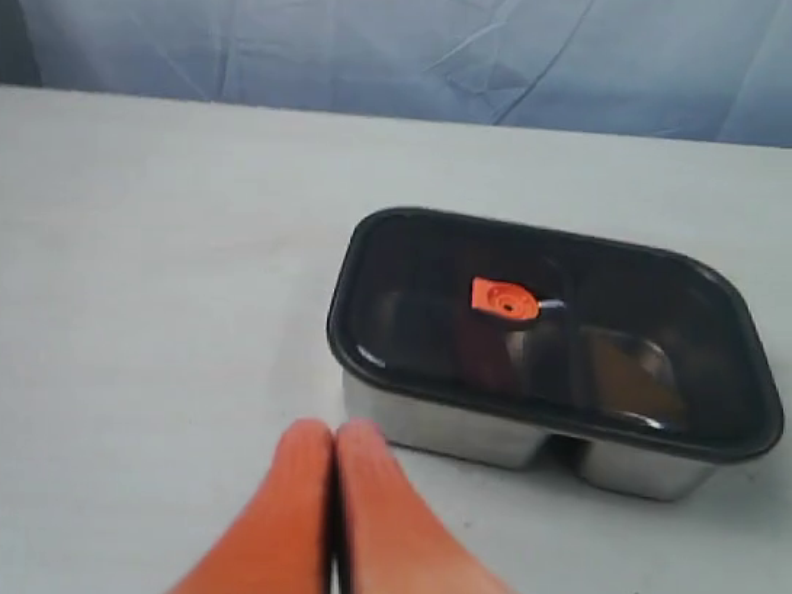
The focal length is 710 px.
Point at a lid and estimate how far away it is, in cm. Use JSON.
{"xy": [547, 334], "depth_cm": 36.5}
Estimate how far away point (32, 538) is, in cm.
33.5
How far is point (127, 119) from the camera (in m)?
0.632
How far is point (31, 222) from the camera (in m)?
0.512
